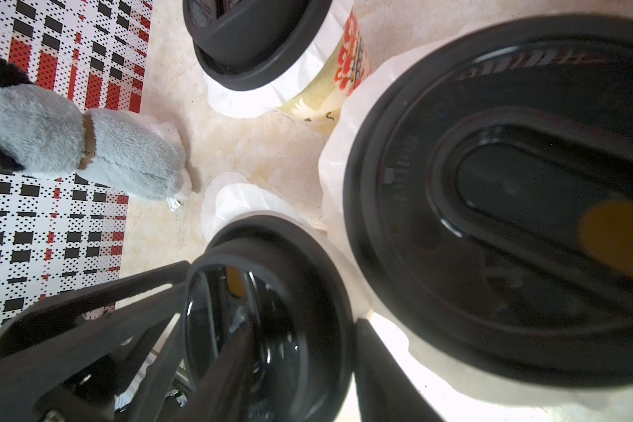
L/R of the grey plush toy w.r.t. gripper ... left
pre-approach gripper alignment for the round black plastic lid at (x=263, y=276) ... 1.4 cm to the left, 3.0 cm up
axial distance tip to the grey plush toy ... 21.9 cm
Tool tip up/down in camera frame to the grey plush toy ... up
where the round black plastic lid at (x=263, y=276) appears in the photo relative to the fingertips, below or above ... above
